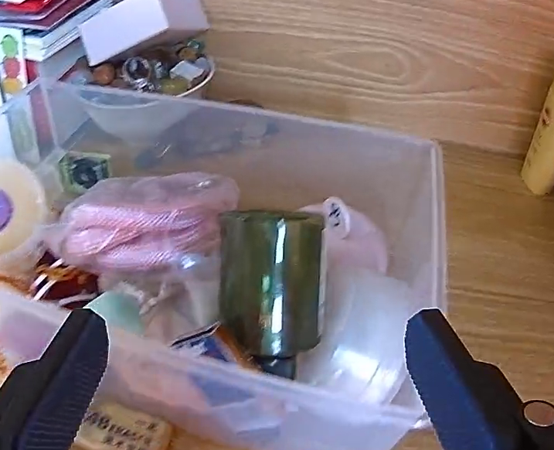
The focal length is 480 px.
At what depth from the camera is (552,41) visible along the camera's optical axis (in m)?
0.30

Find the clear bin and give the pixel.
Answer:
(432, 239)

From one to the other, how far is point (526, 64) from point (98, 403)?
1.186 feet

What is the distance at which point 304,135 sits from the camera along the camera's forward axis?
25.8 cm

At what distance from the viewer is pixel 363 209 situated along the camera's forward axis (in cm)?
28.0

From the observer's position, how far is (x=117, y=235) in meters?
0.19

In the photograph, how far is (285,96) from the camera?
1.257ft

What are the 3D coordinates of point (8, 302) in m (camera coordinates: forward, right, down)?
(0.154, -0.098, 0.030)

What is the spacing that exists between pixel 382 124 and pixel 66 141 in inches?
9.74

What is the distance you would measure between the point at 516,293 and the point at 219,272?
18.3cm

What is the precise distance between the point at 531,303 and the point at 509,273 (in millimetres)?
25

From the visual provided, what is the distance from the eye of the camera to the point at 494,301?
0.26 m

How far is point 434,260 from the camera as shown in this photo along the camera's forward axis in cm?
18.1

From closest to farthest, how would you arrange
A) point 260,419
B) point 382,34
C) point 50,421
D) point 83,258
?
point 50,421 → point 260,419 → point 83,258 → point 382,34

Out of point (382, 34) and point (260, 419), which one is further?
point (382, 34)

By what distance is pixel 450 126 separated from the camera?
368mm

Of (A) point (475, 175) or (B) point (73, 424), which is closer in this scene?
(B) point (73, 424)

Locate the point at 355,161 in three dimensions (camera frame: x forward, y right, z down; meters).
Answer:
(0.261, 0.044, -0.034)
